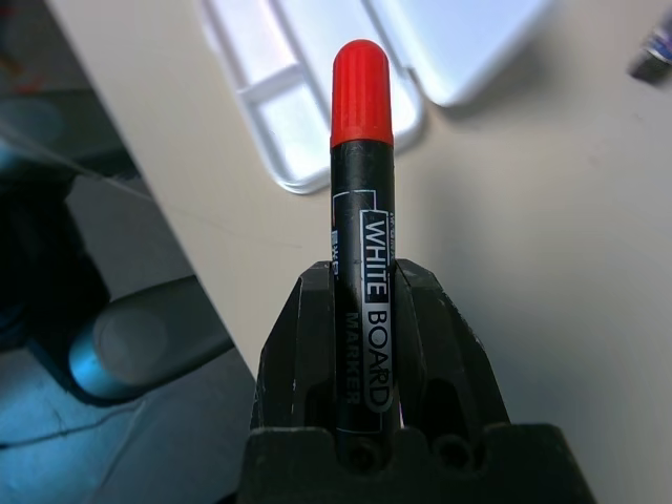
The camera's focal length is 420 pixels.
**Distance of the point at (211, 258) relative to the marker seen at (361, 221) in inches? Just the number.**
6

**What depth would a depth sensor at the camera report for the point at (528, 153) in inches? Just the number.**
8

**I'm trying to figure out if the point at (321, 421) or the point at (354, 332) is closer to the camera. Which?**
point at (321, 421)

